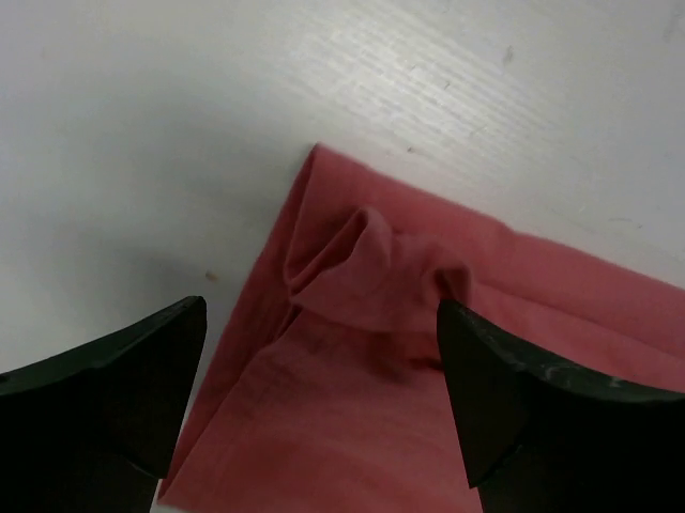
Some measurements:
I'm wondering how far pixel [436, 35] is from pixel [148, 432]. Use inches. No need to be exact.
Between pixel [148, 432] and pixel [436, 35], the distance is 7 inches.
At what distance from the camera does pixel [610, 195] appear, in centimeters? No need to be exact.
The distance between the lens and pixel [610, 195] is 18 centimeters.
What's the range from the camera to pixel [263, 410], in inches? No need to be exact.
Seen from the camera, pixel [263, 410] lies at a depth of 8 inches.
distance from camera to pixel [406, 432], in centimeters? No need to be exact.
Seen from the camera, pixel [406, 432] lies at a depth of 21 centimeters.
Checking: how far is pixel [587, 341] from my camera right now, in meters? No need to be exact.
Pixel [587, 341] is at a depth of 0.19 meters.
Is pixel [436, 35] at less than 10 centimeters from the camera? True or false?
false
